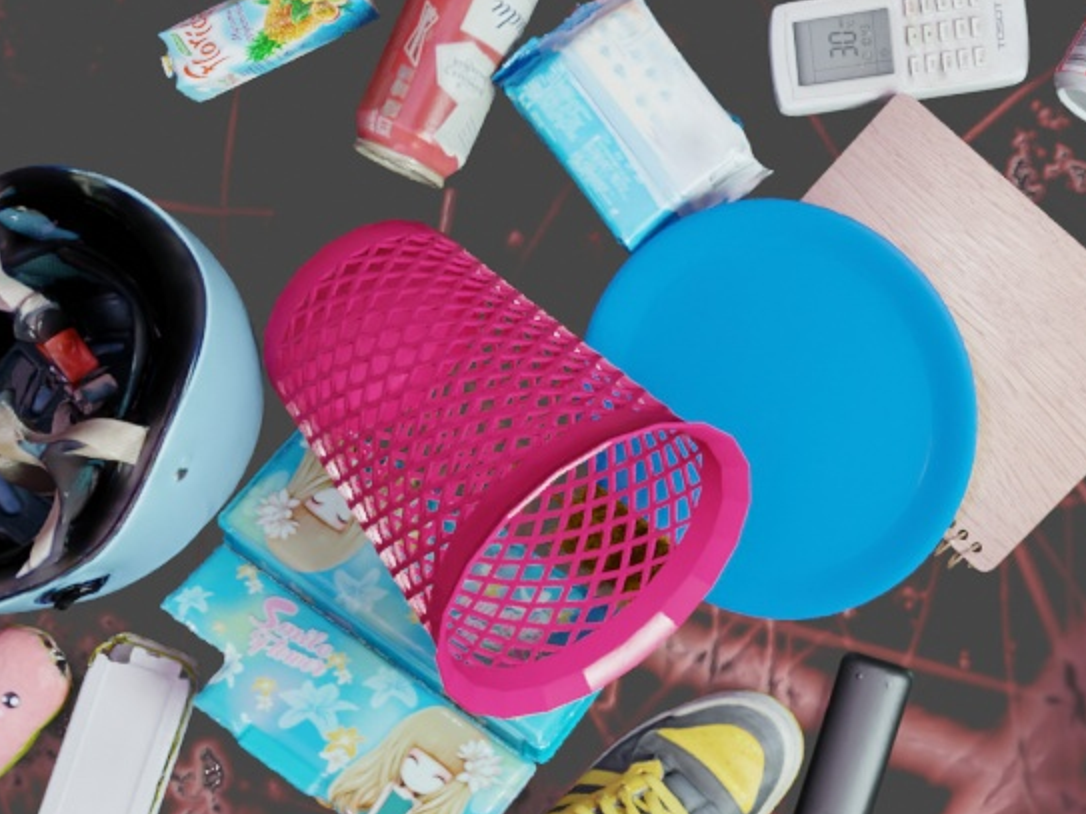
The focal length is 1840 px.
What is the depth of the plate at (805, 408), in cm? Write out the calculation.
Edges: (710, 208), (889, 591)
True size across the line of sight: about 22.6 cm
Apparent size = sqrt((889 - 710)^2 + (591 - 208)^2) = 423 px
Distance from the camera = focal length * true size / apparent size = 1840 * 22.6 / 423 = 98.3 cm
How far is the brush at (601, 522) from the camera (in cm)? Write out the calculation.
Edges: (527, 500), (656, 576)
True size across the line of sight: about 8.3 cm
Apparent size = sqrt((656 - 527)^2 + (576 - 500)^2) = 150 px
Distance from the camera = focal length * true size / apparent size = 1840 * 8.3 / 150 = 101.8 cm
